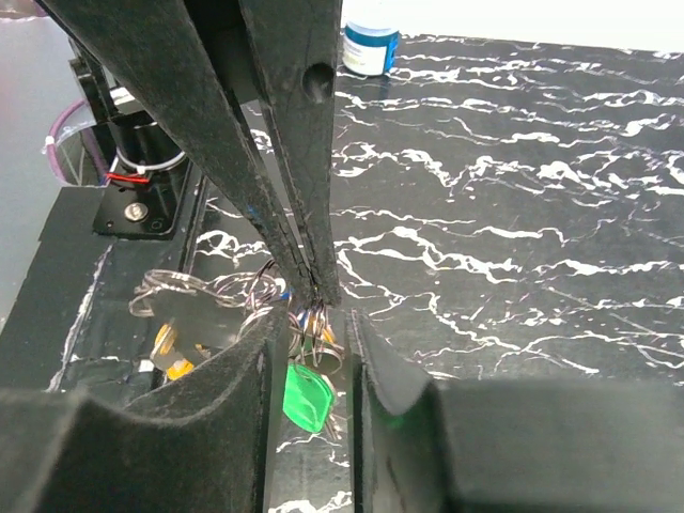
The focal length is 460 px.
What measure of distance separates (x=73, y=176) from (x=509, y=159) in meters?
0.438

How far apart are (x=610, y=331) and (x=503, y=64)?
381 millimetres

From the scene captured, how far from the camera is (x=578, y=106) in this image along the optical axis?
560 millimetres

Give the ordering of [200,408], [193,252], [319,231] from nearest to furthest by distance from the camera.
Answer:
[200,408] → [319,231] → [193,252]

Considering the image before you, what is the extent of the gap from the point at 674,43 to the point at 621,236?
423mm

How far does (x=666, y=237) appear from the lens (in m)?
0.446

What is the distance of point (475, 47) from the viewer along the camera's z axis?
62.1cm

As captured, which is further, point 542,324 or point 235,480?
point 542,324

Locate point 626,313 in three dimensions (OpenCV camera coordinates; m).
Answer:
(0.241, 0.049, 0.391)

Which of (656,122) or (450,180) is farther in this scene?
(656,122)

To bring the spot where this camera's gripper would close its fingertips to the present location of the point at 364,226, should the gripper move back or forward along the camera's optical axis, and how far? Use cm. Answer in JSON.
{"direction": "forward", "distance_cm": 27.8}

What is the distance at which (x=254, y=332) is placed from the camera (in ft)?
0.386

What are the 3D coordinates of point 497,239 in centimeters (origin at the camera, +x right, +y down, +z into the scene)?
(14.3, -1.5, 42.9)

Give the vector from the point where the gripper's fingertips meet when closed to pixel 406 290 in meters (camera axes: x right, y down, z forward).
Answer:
(0.063, 0.009, 0.240)

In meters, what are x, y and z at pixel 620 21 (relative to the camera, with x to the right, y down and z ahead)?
(0.392, -0.330, 0.651)

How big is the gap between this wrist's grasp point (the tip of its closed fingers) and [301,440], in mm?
195

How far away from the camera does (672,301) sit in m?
0.402

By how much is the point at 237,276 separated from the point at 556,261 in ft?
0.926

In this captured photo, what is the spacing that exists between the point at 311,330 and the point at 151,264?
276mm

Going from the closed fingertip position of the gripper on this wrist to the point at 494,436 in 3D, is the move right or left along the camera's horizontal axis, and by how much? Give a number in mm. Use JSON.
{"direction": "right", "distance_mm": 19}

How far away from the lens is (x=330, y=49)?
0.103 meters

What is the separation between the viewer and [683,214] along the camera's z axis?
18.38 inches

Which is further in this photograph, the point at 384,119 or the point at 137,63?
the point at 384,119

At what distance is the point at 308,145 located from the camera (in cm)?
11.9

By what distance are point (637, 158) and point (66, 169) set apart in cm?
59.6

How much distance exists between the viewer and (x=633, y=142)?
0.528 meters

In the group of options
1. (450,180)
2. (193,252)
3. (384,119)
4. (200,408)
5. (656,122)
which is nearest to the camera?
(200,408)
